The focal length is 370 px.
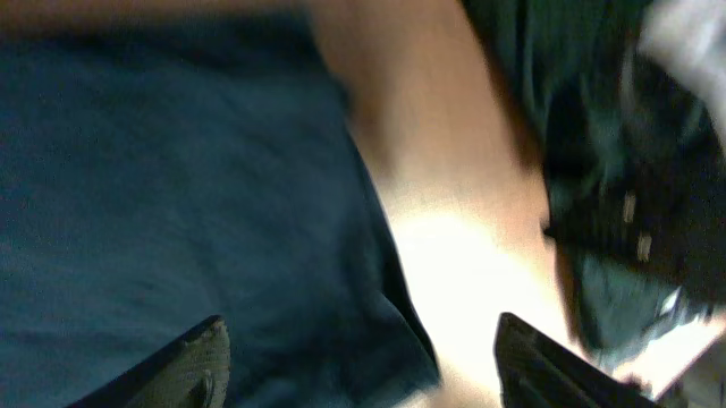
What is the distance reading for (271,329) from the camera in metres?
0.253

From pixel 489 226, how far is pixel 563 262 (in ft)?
0.389

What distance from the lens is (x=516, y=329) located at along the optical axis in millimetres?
83

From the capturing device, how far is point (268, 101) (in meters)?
0.240

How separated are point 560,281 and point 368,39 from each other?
0.315 metres

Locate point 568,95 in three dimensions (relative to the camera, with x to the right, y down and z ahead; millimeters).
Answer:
(177, -94, 317)

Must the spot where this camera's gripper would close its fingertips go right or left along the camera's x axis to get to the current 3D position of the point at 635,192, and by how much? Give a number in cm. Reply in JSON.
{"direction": "right", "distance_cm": 12.3}

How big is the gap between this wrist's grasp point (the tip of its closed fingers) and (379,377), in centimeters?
22.9

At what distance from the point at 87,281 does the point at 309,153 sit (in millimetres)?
149

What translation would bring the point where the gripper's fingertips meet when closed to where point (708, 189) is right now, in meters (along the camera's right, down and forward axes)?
(0.136, -0.039, 0.048)

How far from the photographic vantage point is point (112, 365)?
212 millimetres

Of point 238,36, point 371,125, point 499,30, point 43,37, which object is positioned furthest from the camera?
point 499,30

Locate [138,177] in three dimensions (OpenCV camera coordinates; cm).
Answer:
(-13.0, -1.6, 21.0)

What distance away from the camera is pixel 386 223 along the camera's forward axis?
0.943 ft

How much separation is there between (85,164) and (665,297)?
575mm

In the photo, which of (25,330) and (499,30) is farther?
(499,30)

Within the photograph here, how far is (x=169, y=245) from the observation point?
0.220 meters

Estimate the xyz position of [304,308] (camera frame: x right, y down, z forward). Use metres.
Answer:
(-0.043, 0.074, 0.263)

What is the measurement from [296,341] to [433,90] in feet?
0.721

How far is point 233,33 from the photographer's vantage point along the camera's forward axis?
0.743 feet

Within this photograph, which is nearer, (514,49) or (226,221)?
(226,221)

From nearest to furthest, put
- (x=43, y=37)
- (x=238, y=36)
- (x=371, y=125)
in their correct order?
(x=43, y=37)
(x=238, y=36)
(x=371, y=125)

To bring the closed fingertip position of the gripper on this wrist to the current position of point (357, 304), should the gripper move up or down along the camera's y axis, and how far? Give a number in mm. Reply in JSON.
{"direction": "down", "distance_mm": 43}

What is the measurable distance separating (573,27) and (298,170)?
278 mm

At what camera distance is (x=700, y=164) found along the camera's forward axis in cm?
14.2

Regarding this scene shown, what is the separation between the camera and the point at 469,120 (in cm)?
31.6

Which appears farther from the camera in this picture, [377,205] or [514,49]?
[514,49]
